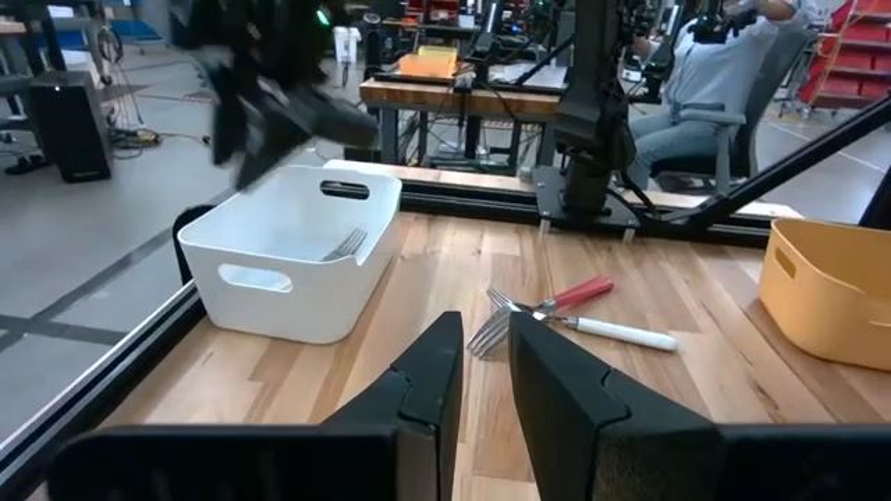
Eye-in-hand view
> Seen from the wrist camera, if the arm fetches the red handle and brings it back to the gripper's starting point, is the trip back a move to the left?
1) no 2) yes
2) yes
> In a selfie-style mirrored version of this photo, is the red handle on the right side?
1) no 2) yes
1) no
